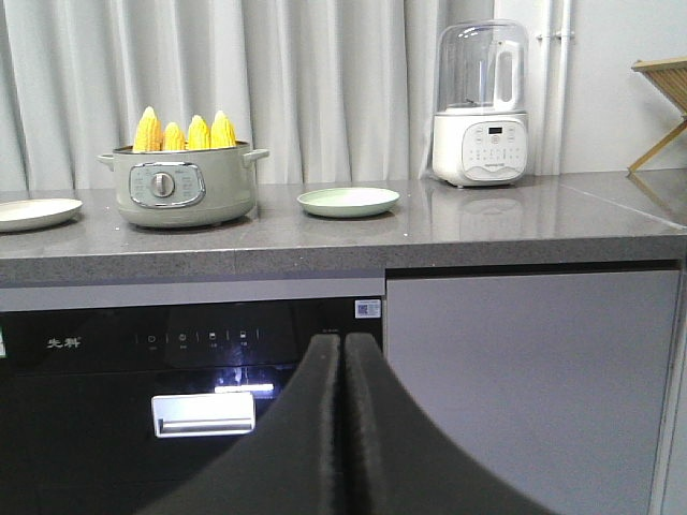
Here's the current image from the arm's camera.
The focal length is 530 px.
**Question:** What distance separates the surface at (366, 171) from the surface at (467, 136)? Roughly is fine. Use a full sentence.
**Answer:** Going straight from the surface at (366, 171) to the surface at (467, 136) covers 32 cm.

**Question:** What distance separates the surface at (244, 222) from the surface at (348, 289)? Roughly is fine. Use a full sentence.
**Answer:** Going straight from the surface at (244, 222) to the surface at (348, 289) covers 26 cm.

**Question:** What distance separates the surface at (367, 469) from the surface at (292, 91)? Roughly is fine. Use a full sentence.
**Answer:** Going straight from the surface at (367, 469) to the surface at (292, 91) covers 134 cm.

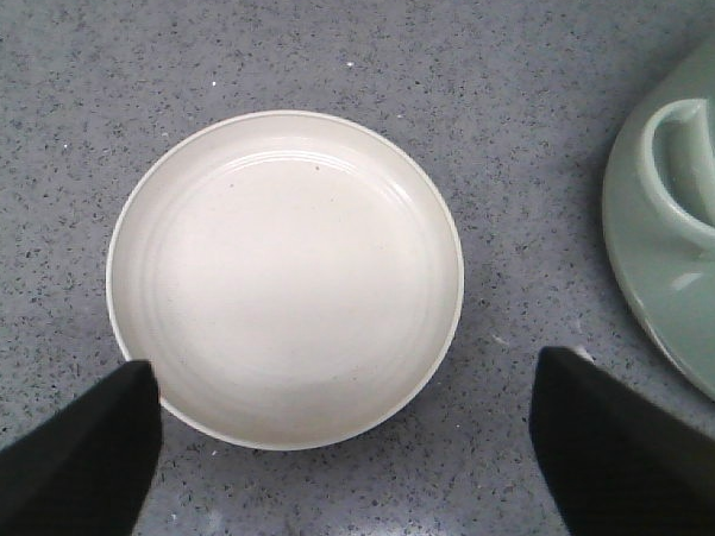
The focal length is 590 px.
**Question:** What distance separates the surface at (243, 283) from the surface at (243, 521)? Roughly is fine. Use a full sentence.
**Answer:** Going straight from the surface at (243, 283) to the surface at (243, 521) covers 13 cm.

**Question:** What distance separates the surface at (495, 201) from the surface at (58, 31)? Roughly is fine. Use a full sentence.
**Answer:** Going straight from the surface at (495, 201) to the surface at (58, 31) covers 32 cm.

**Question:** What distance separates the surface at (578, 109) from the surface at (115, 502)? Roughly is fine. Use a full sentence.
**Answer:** Going straight from the surface at (578, 109) to the surface at (115, 502) covers 40 cm.

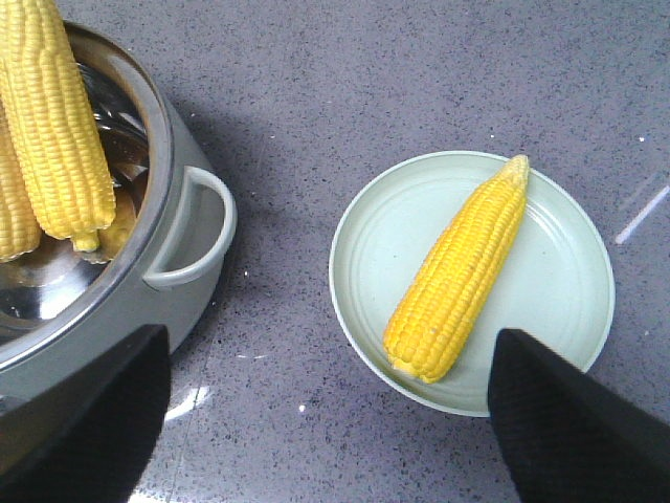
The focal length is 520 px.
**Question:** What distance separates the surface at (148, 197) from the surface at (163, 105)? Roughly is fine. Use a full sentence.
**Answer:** Going straight from the surface at (148, 197) to the surface at (163, 105) covers 6 cm.

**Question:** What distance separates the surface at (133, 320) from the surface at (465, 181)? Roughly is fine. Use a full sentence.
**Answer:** Going straight from the surface at (133, 320) to the surface at (465, 181) covers 26 cm.

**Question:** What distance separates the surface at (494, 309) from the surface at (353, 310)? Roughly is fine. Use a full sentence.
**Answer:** Going straight from the surface at (494, 309) to the surface at (353, 310) covers 10 cm.

